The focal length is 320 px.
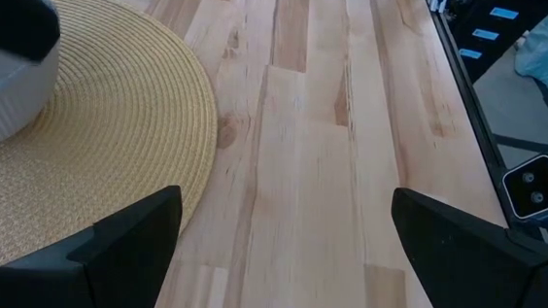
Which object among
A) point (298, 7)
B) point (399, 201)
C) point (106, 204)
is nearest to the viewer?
point (399, 201)

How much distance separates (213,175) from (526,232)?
10.23 inches

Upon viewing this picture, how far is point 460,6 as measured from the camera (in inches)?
21.85

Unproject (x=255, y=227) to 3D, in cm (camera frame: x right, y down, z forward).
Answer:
(-1.4, 5.3, 22.8)

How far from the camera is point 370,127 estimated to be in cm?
31.0

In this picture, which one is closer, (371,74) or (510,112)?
(371,74)

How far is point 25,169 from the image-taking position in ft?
0.71

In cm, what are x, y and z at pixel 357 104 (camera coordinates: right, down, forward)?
(8.5, -5.1, 32.4)

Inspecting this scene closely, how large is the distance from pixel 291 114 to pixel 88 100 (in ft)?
0.58

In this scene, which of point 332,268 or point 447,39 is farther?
point 447,39

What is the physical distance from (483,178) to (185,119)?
0.28 metres

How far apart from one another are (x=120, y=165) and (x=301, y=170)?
0.464 feet

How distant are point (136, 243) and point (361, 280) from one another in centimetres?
18.8

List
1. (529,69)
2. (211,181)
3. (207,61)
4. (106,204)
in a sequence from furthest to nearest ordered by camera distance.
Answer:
(529,69)
(207,61)
(211,181)
(106,204)

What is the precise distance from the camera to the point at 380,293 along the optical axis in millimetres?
219

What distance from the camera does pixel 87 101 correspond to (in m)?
0.26

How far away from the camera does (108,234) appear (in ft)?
0.23

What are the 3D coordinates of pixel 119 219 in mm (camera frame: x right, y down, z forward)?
(-38, 16, 77)

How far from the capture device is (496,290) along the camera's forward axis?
0.222 ft

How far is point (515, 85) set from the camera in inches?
83.30

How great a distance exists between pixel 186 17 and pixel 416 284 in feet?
1.12

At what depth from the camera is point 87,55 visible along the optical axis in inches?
11.29

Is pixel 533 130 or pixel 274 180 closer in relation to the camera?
pixel 274 180
